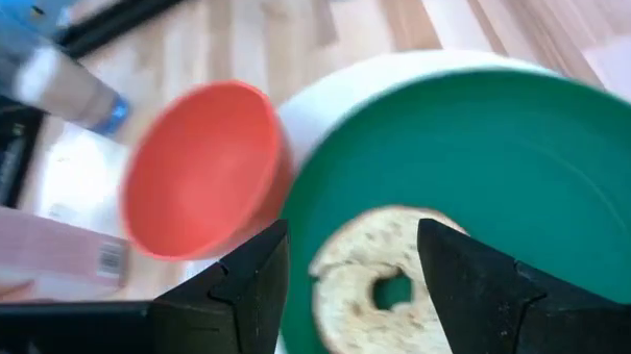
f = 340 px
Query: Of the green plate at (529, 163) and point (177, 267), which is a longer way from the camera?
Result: Point (177, 267) is further away.
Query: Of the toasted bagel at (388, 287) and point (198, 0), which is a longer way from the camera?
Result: Point (198, 0) is further away.
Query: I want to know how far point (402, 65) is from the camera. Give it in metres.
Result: Roughly 0.302 m.
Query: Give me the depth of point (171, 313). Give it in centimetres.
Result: It's 4.0 cm away.
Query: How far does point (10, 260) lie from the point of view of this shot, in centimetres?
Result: It's about 26.3 cm away.
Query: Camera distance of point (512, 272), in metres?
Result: The camera is 0.068 m from point (512, 272).
